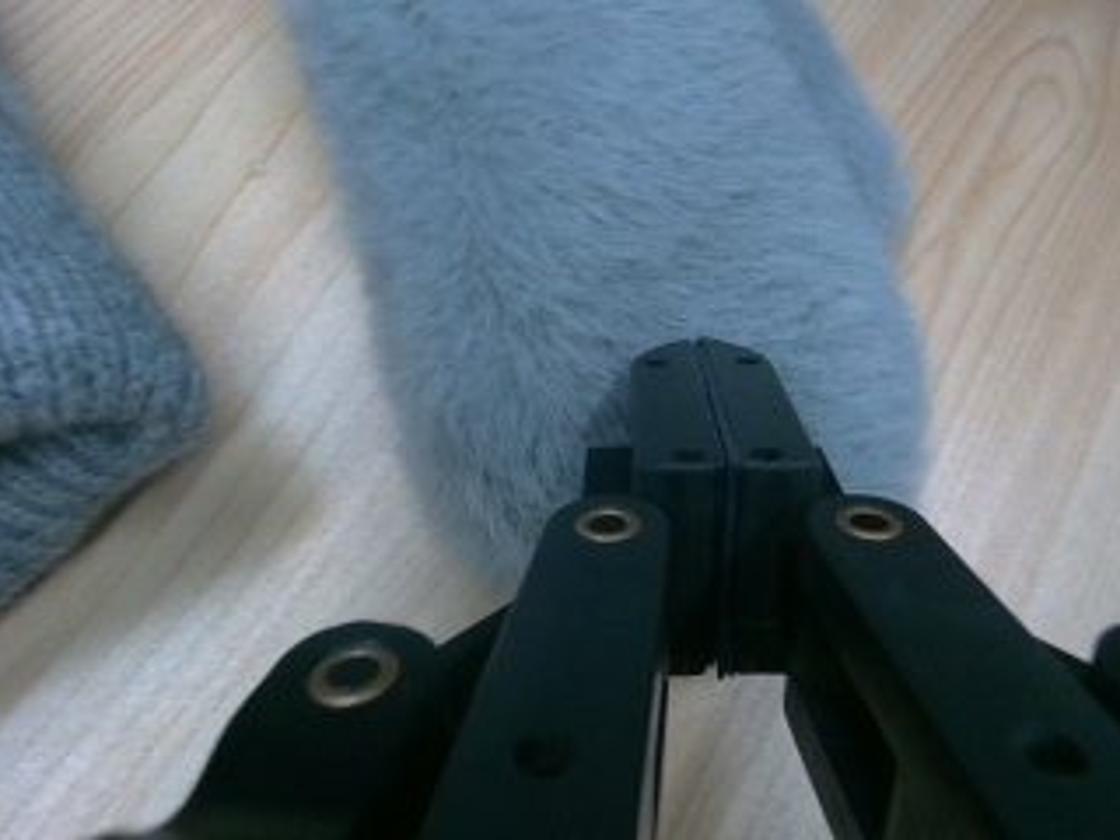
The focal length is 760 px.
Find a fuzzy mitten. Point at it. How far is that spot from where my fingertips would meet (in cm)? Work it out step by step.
Where the fingertips would meet: pixel (712, 433), depth: about 11.2 cm
Fuzzy mitten: pixel (614, 162), depth: about 12.5 cm
Ahead = object depth - fingertip depth = 12.5 - 11.2 = 1.3 cm
Right of the fingertips: about -1.5 cm
Down from the fingertips: about -4.4 cm
Total distance = sqrt(ahead^2 + right^2 + down^2) = sqrt(1.3^2 + (-1.5)^2 + (-4.4)^2) = 4.8 cm
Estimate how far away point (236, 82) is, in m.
0.146
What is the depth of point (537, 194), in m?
0.120
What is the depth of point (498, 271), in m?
0.113
